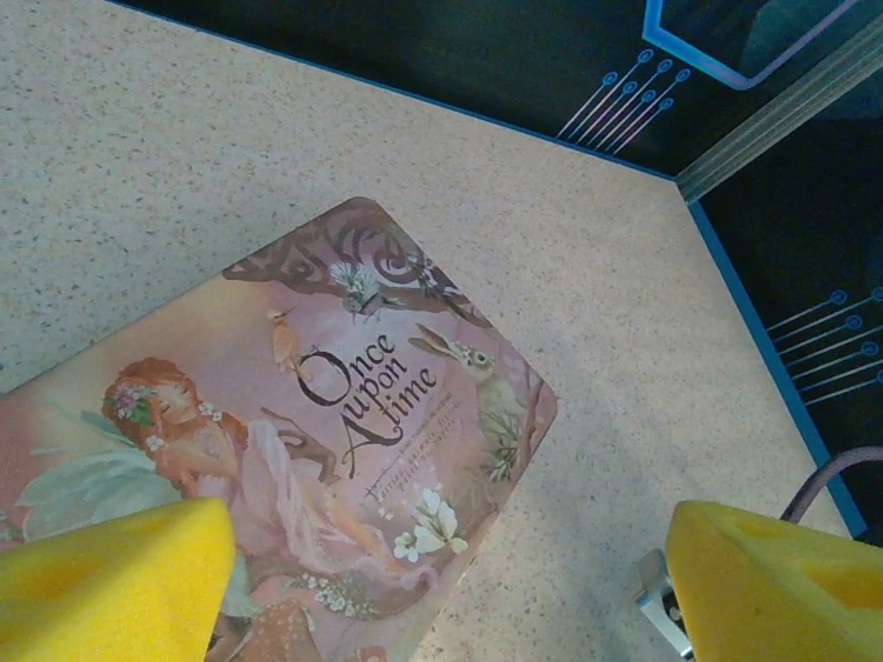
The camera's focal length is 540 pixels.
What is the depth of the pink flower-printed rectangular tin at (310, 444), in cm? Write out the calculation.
True size ~ 18.4 cm
Endpoints: (117, 332), (478, 543)
Apparent size = sqrt((478 - 117)**2 + (543 - 332)**2) = 418 px
Distance = focal length * true size / apparent size = 540 * 18.4 / 418 = 23.8 cm
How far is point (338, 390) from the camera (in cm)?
25.4
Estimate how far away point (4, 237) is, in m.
0.29
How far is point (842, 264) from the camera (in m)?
0.68
